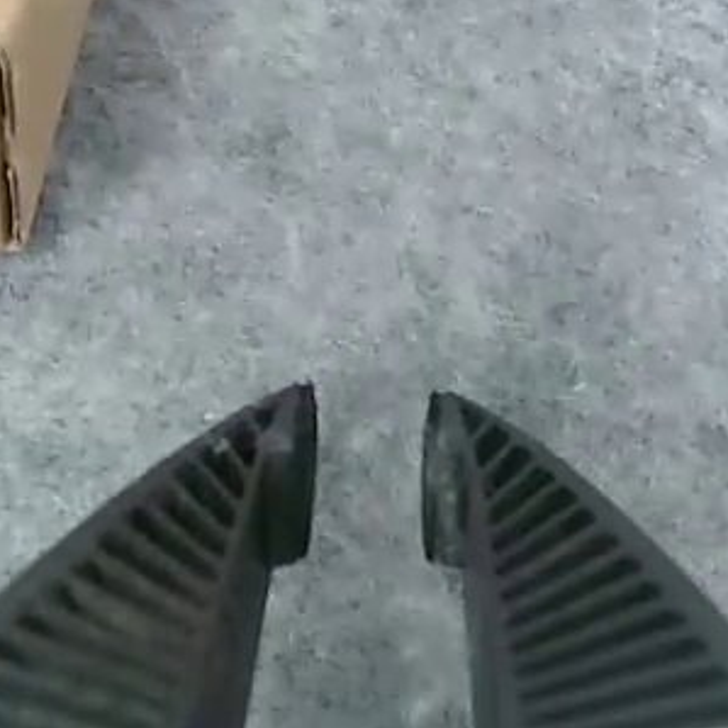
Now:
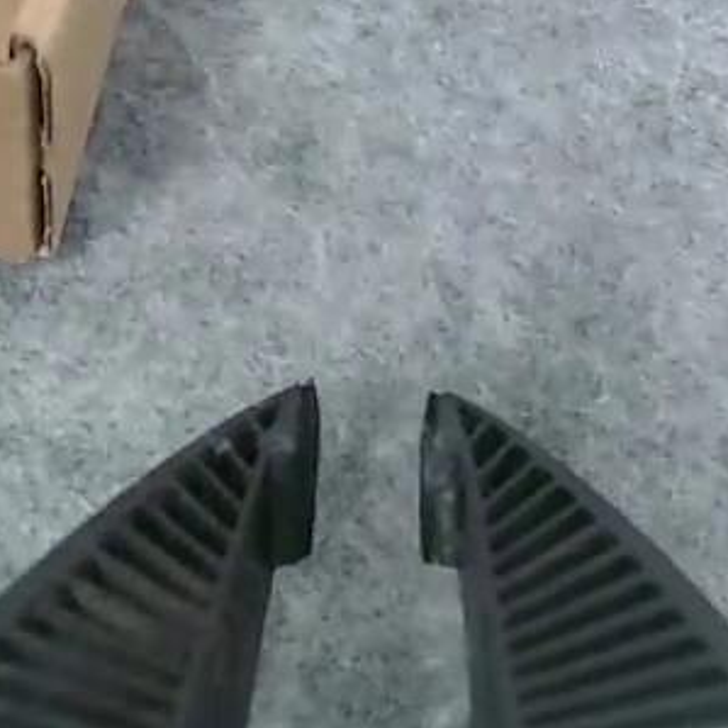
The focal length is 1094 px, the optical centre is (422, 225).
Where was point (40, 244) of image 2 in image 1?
[8, 239]
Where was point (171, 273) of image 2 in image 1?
[144, 267]
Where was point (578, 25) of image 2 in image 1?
[552, 13]
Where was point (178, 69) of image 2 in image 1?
[149, 62]
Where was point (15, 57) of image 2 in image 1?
out of view
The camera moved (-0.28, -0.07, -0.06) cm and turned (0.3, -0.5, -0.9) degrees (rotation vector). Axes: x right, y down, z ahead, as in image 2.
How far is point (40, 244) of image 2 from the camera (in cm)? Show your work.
Same point in image 1: (8, 239)
Lens distortion: small
Corrected for the turn = (8, 239) rotated by (-0.3, 0.5, 0.9) degrees = (19, 238)
Shift in x = 19 - 40 = -21 px
Pixels from centre = 19 - 422 = -403 px
Depth = (focal length * move right - pixels from centre * move ahead) / shift = (1094 * (-0.28) - (-403) * (-0.06)) / (-21) = (-306.32 - 24.18) / (-21) = -330.5 / (-21) = 15.7 cm
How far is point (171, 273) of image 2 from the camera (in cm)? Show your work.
Same point in image 1: (144, 267)
Lens distortion: small
Corrected for the turn = (144, 267) rotated by (-0.3, 0.5, 0.9) degrees = (153, 268)
Shift in x = 153 - 171 = -18 px
Pixels from centre = 153 - 422 = -269 px
Depth = (focal length * move right - pixels from centre * move ahead) / shift = (1094 * (-0.28) - (-269) * (-0.06)) / (-18) = (-306.32 - 16.14) / (-18) = -322.46 / (-18) = 17.9 cm
